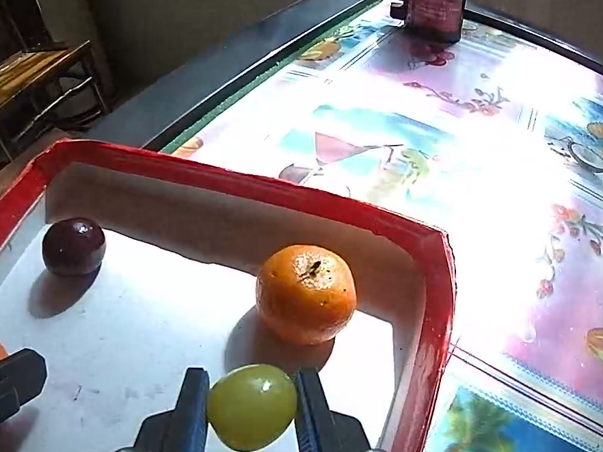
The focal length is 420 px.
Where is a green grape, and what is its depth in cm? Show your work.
Position in the image: (254, 401)
Edges: (215, 432), (290, 378)
Size in pixels = sqrt((290 - 215)^2 + (432 - 378)^2) = 92 px
Real size: about 2.6 cm
Depth = focal length * real size / size in pixels = 420 * 2.6 / 92 = 11.9 cm
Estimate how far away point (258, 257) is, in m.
0.184
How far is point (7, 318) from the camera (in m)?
0.180
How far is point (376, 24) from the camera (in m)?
0.337
